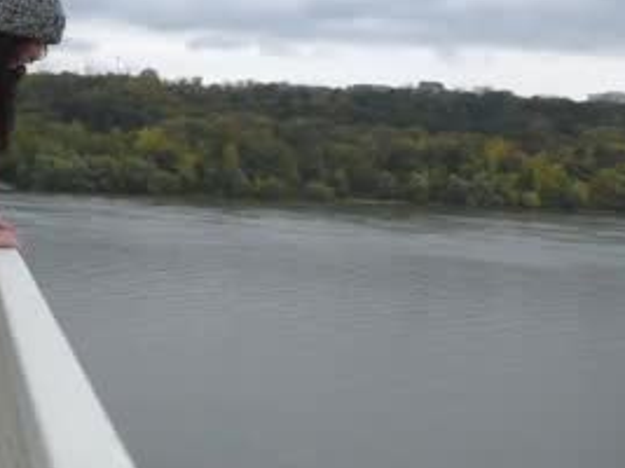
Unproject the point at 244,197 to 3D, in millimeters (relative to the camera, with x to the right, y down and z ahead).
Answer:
(-3211, -1719, 63493)

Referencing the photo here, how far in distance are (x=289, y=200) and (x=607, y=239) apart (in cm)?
1617

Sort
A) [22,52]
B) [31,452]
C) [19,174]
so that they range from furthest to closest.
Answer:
[19,174] > [22,52] > [31,452]

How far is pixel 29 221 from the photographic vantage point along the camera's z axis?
42144 mm

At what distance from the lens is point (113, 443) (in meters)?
1.55

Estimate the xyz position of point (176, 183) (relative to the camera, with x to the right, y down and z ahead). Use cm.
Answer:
(-633, -235, 6240)

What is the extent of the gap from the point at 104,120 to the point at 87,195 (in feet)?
47.9

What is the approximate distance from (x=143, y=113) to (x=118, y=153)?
11.9 meters

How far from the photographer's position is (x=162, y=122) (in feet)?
232

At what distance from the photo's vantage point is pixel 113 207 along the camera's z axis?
5264 centimetres

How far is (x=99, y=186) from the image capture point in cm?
6034

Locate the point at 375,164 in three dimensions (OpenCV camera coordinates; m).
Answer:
(3.03, -3.36, 65.84)

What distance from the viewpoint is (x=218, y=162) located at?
211 ft

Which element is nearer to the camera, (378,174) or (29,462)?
(29,462)

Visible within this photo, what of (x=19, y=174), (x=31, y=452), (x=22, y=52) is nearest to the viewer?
(x=31, y=452)

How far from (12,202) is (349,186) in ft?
63.0

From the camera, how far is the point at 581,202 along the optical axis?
69.4 m

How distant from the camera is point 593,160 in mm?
74060

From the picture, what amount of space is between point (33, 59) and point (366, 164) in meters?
62.3

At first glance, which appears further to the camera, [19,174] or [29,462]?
[19,174]

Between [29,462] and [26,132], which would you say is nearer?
[29,462]

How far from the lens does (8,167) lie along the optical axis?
58.6 metres

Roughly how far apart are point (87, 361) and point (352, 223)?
2953 centimetres
